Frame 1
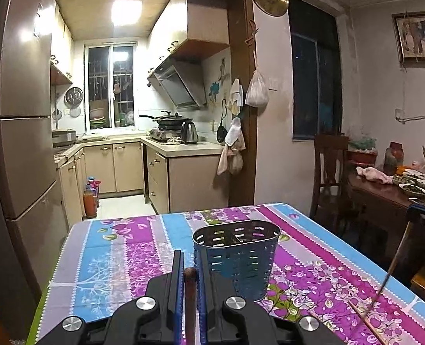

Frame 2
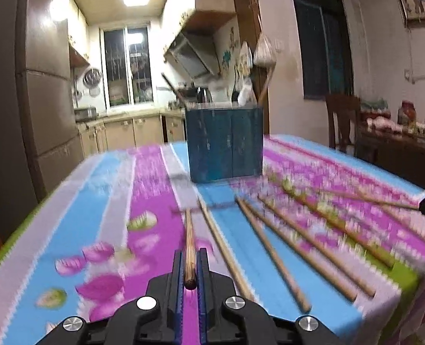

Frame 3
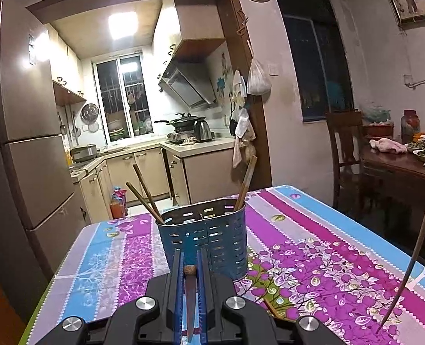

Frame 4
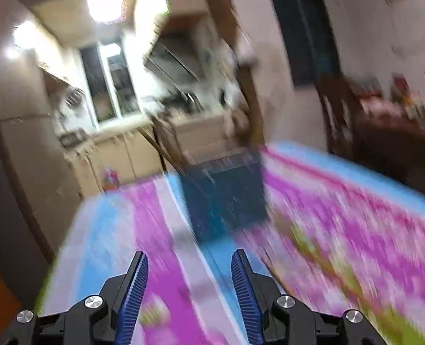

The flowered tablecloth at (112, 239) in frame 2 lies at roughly 27.6 centimeters from the camera.
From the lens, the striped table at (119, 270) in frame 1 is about 47.6 centimeters away.
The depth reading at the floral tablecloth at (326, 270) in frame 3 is 39.6 centimeters.
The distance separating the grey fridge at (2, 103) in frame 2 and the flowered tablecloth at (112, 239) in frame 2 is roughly 85.5 centimeters.
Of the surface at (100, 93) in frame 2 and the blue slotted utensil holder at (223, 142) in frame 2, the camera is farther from the surface at (100, 93) in frame 2.
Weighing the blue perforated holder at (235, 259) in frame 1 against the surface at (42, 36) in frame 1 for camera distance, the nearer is the blue perforated holder at (235, 259) in frame 1.
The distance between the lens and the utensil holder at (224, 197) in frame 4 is 39.3 centimeters.
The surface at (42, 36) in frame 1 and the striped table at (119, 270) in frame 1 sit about 113.1 centimeters from each other.
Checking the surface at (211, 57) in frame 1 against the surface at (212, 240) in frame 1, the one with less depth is the surface at (212, 240) in frame 1.
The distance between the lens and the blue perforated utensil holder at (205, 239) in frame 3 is 38.3 centimeters.
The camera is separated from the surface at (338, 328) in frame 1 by 31.9 centimeters.
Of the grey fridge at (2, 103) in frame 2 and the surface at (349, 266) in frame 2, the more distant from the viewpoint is the grey fridge at (2, 103) in frame 2.
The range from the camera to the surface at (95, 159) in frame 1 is 287.3 centimeters.
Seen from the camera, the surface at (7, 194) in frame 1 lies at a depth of 58.5 centimeters.
